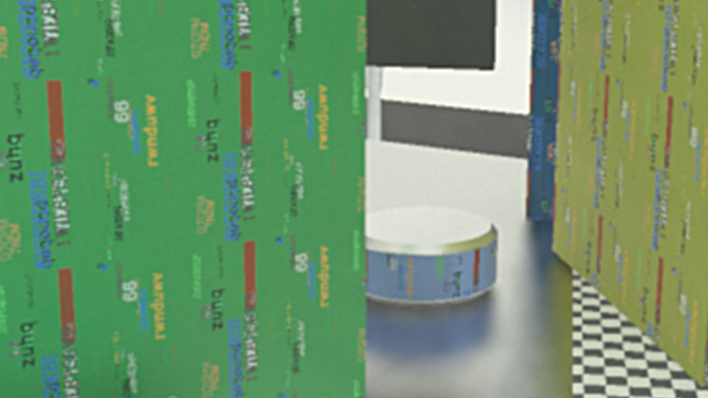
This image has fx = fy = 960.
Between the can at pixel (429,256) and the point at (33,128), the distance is 9.1 inches.
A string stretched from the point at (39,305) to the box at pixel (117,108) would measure 2.8 inches.
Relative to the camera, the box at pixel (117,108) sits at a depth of 13.7 inches.
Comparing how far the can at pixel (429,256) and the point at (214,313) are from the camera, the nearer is the point at (214,313).
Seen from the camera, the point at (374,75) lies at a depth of 83.0 inches.
